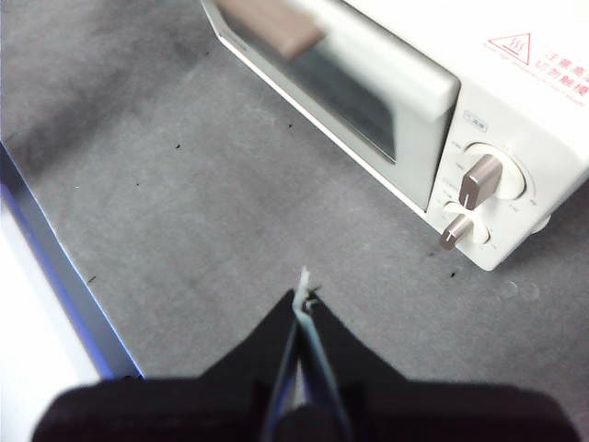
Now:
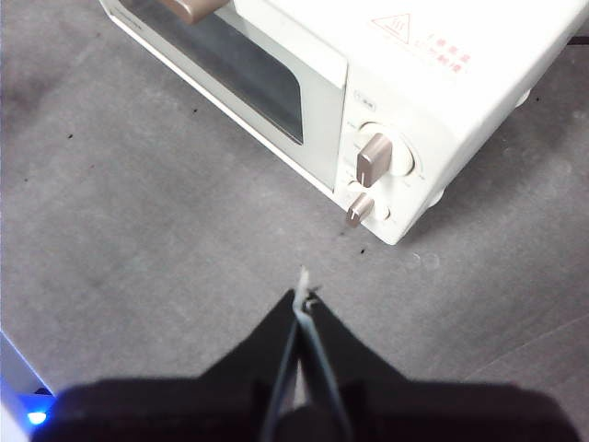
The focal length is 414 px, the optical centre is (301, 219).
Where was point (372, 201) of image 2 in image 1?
[471, 223]
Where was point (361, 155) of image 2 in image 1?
[467, 176]
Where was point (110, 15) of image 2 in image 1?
[219, 36]
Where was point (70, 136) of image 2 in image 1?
[178, 146]
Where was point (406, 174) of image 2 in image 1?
[515, 198]
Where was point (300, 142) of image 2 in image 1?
[393, 160]
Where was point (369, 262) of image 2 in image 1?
[460, 287]
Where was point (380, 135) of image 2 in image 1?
[490, 157]
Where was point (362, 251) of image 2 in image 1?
[452, 275]
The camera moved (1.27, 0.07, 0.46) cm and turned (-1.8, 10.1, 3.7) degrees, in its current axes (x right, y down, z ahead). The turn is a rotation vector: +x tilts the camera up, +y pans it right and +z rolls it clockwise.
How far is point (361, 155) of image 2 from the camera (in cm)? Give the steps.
In image 1: (467, 176)
Lens distortion: small
Without the rotation = (467, 176) rotated by (1.8, -10.1, -3.7) degrees = (384, 157)
Disparity in x = 384 − 361 = 23 px
Pixels from centre = 384 − 301 = 83 px
Depth = (focal length × move right − pixels from centre × move ahead) ÷ disparity = (414 × 1.27 − 83 × 0.46) ÷ 23 = (525.78 − 38.18) ÷ 23 = 487.6 ÷ 23 = 21.2 cm
